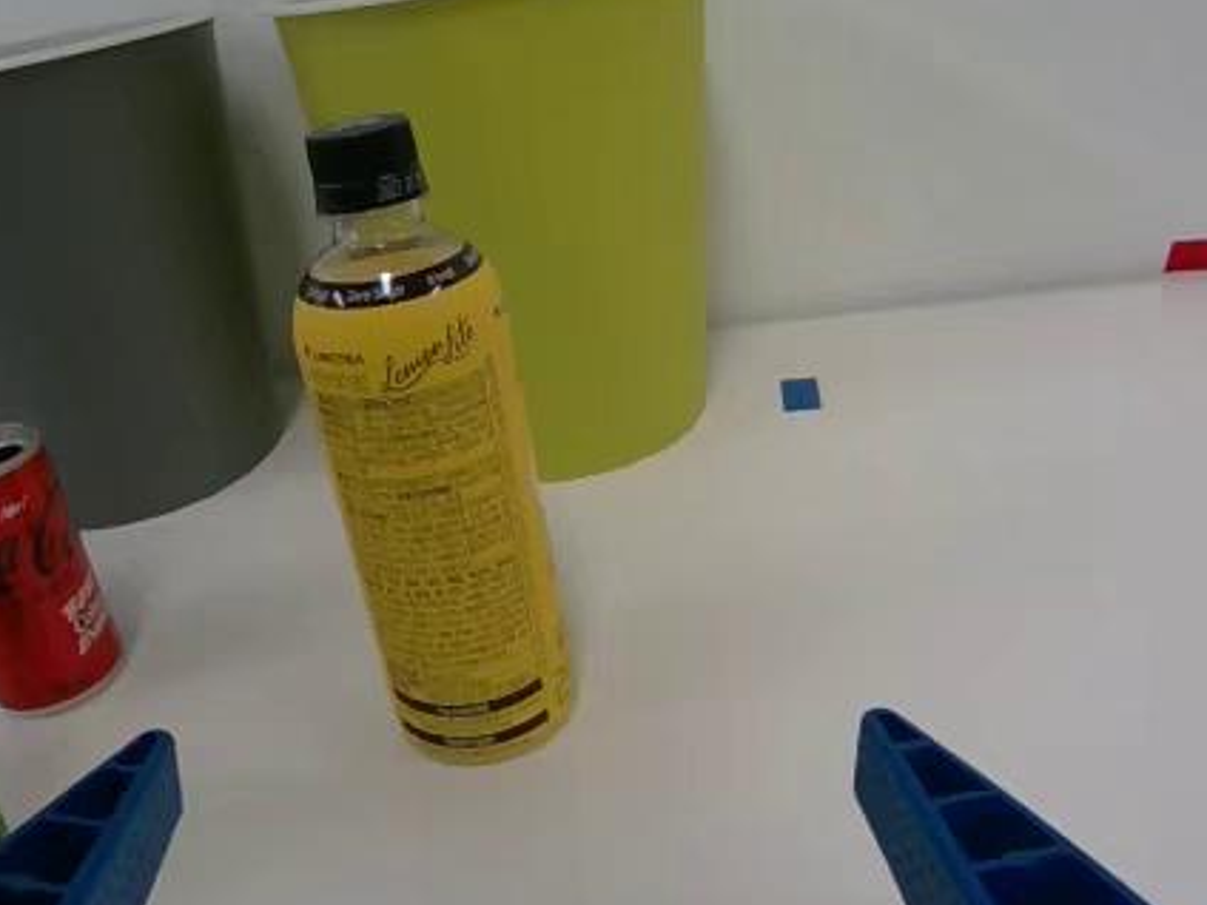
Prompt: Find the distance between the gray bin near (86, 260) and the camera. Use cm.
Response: About 50.7 cm.

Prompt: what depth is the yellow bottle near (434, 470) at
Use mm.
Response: About 326 mm.

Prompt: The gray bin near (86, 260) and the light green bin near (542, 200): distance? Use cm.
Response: About 21.1 cm.

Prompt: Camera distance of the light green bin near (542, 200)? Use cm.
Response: About 47.2 cm.

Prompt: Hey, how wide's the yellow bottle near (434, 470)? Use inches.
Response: About 2.4 in.

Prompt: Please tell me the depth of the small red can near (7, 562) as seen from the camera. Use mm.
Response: About 405 mm.

